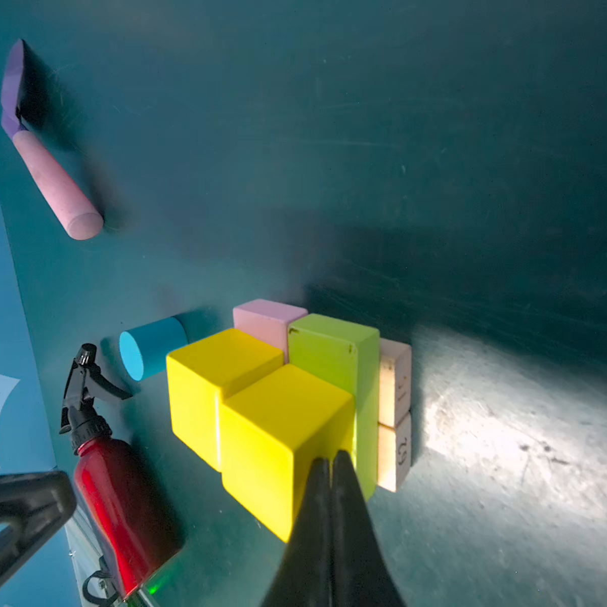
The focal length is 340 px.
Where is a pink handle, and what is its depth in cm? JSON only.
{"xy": [78, 216], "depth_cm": 25.1}
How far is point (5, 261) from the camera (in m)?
0.48
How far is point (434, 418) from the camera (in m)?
0.13
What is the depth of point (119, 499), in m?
0.28
